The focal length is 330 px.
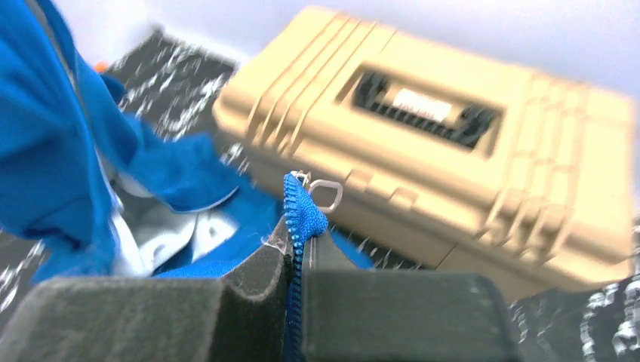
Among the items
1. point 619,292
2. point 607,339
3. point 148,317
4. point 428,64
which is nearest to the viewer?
point 148,317

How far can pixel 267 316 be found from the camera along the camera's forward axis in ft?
0.175

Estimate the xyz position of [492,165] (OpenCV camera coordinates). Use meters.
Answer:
(0.160, -0.018, 0.303)

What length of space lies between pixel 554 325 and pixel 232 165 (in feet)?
1.750

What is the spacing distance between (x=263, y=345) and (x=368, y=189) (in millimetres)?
283

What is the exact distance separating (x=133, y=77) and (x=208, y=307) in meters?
0.817

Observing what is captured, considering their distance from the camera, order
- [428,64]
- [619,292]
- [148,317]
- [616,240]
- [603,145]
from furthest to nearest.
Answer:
[619,292], [428,64], [603,145], [616,240], [148,317]

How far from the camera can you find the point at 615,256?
0.267 m

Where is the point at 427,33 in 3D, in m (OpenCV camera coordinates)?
(0.166, -0.234, 0.503)

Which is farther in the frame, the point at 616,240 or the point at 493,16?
the point at 493,16

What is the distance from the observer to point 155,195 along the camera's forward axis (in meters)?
0.472

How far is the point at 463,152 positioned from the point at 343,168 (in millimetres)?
117

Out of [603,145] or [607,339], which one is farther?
[607,339]

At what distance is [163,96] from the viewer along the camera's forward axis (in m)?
0.674

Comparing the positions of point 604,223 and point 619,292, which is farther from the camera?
point 619,292

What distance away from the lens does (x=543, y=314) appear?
436mm

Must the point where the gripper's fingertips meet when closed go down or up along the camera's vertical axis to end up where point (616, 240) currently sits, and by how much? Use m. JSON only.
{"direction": "down", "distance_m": 0.028}

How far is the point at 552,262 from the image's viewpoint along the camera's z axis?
28.4cm

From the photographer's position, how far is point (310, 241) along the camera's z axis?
107 millimetres

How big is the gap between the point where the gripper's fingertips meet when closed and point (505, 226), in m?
0.229

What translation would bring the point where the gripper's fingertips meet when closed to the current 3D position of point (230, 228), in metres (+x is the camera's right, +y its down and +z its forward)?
(-0.125, 0.048, 0.332)

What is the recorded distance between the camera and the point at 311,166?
1.163 feet

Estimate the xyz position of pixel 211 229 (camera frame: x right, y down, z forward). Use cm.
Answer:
(-15.9, 6.6, 47.8)

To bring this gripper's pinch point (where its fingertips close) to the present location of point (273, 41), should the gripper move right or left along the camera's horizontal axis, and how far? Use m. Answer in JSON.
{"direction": "left", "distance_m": 0.052}

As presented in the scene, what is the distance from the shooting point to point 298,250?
0.343 ft

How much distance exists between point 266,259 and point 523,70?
41.4 centimetres

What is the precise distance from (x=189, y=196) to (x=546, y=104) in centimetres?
46.9
